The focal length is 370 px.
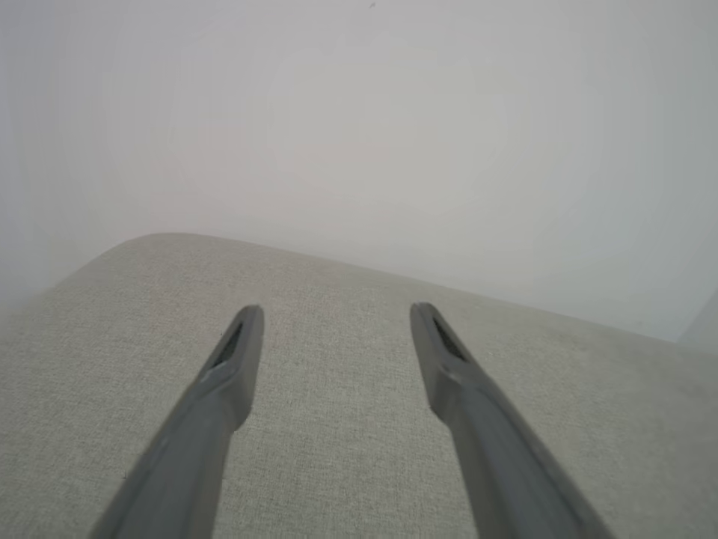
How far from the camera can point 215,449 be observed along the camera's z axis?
7.1cm

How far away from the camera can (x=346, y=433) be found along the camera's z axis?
262mm

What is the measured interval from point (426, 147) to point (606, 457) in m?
0.46

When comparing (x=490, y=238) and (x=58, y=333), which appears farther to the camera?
(x=490, y=238)

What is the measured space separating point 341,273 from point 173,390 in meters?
0.26

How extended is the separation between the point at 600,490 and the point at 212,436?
31.1 centimetres

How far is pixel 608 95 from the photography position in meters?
0.56

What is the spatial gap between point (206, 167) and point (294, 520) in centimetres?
54.6

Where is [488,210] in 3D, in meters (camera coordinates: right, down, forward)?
(0.225, -0.103, 0.646)

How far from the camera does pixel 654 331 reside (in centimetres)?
77.3

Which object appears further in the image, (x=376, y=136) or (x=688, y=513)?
(x=376, y=136)

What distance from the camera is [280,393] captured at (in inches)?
11.05

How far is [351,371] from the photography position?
31.6cm

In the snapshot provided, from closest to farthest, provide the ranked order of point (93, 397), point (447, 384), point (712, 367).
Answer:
1. point (447, 384)
2. point (93, 397)
3. point (712, 367)

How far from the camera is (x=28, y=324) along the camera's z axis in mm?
298

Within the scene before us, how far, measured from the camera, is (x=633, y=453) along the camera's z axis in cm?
30.7

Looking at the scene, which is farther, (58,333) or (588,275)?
(588,275)

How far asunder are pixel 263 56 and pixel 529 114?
41.8cm

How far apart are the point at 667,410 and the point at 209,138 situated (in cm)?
68.7

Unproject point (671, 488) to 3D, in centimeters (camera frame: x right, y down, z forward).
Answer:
(24.2, 17.0, 28.6)

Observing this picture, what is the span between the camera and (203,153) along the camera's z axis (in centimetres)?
58.8

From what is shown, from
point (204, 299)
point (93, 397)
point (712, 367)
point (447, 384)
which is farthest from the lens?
point (712, 367)

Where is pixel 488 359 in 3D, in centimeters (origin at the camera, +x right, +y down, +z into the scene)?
(12.9, 8.9, 37.3)
